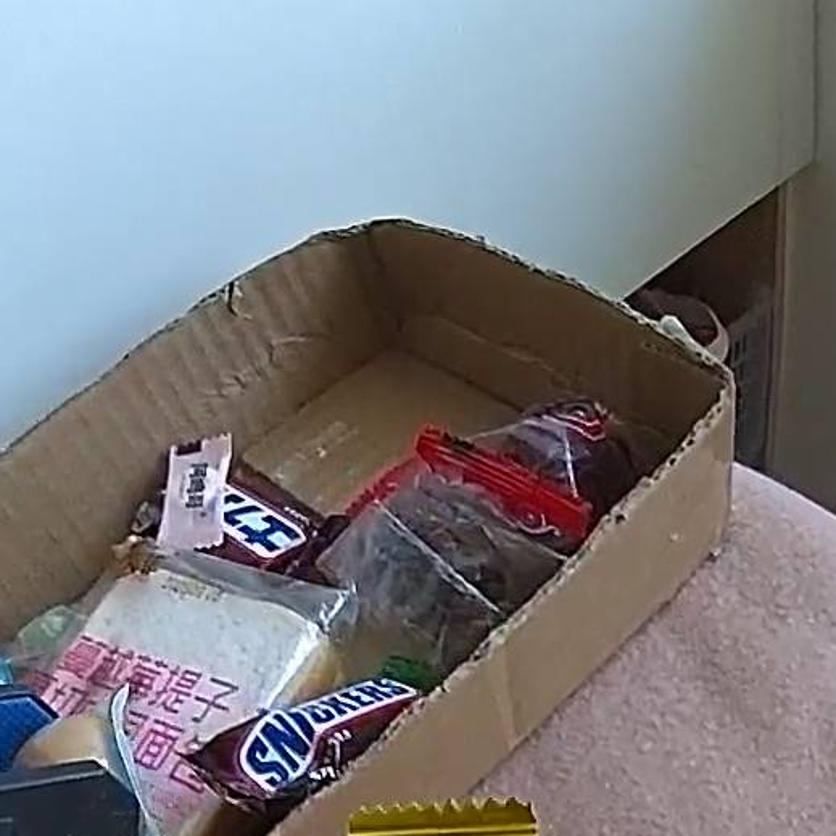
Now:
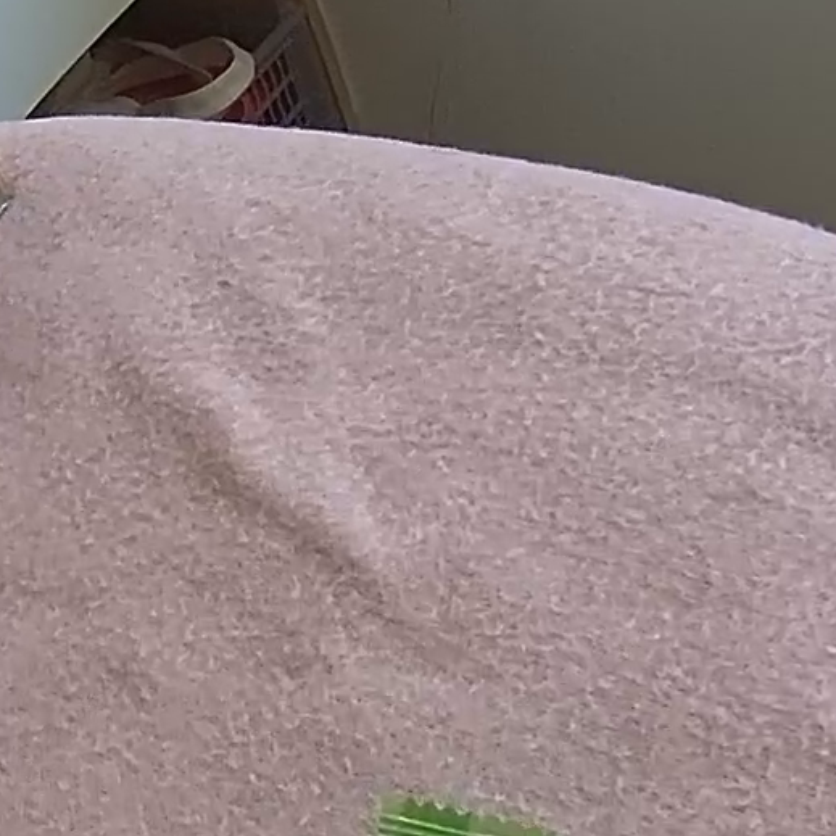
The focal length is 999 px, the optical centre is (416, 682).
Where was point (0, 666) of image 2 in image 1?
out of view
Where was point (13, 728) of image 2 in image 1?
out of view
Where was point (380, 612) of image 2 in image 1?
out of view
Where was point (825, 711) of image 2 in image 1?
out of view
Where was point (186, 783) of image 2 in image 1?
out of view
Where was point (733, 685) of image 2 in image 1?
out of view
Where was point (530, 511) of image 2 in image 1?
out of view
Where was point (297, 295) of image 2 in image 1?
out of view
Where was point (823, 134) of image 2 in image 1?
out of view
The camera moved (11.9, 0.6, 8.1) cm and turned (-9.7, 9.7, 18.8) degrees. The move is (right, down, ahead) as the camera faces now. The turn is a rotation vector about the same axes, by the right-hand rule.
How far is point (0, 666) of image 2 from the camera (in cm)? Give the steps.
In image 1: out of view, so can't triangulate
Depth by eye ≈ 16.4 cm
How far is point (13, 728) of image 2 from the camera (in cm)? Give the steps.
In image 1: out of view, so can't triangulate
Depth by eye ≈ 16.0 cm
